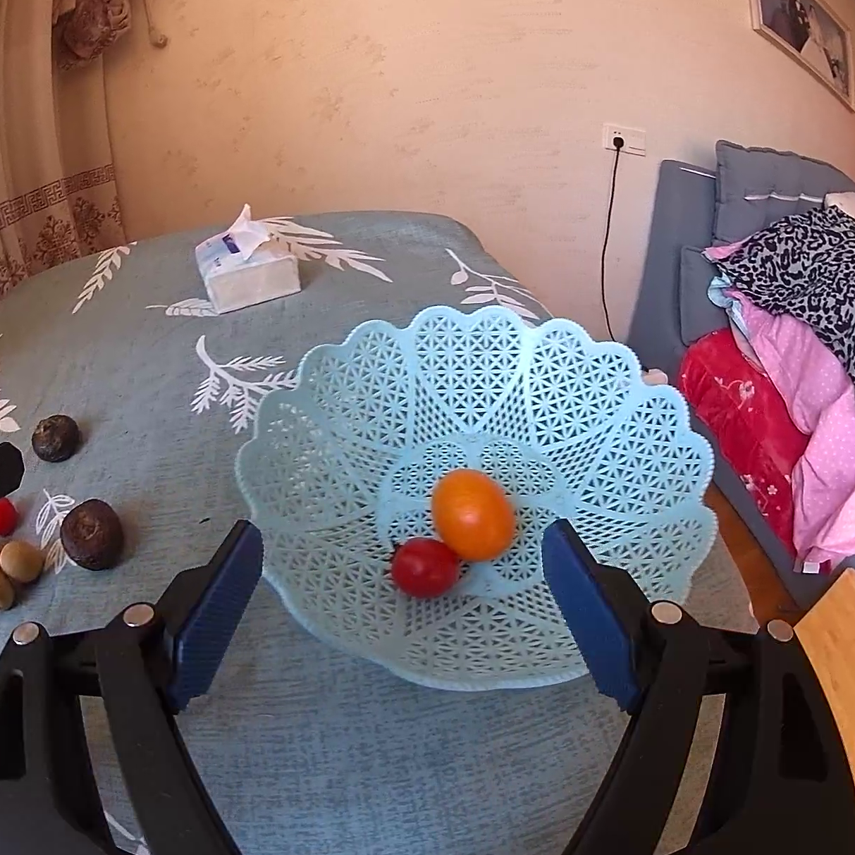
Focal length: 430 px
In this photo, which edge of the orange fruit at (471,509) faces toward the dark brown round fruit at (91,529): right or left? left
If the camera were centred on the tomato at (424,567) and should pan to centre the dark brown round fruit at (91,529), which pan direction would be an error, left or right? right
